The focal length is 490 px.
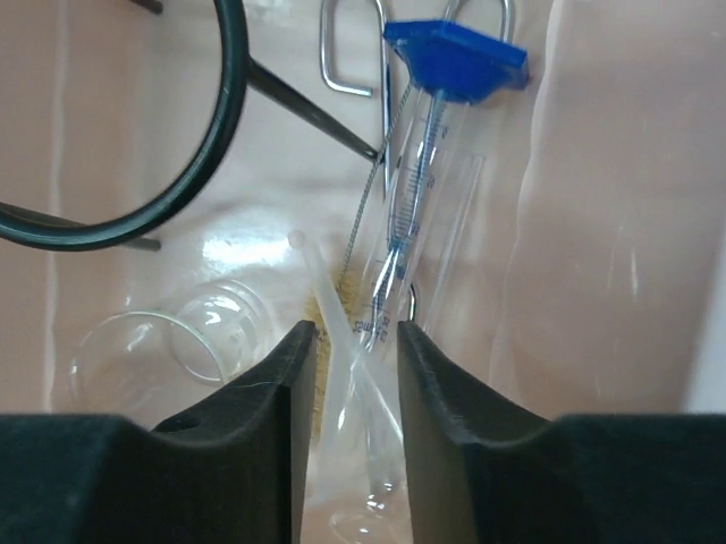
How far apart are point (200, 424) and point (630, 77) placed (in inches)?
4.95

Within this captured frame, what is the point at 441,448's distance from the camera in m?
0.064

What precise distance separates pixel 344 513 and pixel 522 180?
173 millimetres

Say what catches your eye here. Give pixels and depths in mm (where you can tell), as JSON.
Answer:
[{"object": "blue-capped graduated tube", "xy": [455, 58], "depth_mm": 165}, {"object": "black wire ring", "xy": [55, 232]}, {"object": "clear beaker", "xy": [167, 341]}, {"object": "thin clear bag", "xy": [346, 367]}]

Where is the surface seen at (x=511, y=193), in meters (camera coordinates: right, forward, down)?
(0.058, 0.195, -0.031)

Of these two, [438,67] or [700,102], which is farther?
[438,67]

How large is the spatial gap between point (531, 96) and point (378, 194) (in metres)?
0.074

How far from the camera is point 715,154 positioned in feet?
0.290

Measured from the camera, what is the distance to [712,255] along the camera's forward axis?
86 mm

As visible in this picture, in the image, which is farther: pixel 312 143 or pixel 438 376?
pixel 312 143

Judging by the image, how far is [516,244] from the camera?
0.186 meters

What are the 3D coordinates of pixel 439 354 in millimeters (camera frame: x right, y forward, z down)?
(18, 114, 19)

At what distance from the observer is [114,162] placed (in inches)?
8.40

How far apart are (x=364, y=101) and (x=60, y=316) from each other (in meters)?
0.157

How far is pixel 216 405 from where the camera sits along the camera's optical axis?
0.084 m

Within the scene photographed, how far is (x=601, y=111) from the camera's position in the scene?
0.446ft

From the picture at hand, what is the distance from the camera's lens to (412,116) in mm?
215

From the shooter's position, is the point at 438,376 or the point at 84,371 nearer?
the point at 438,376
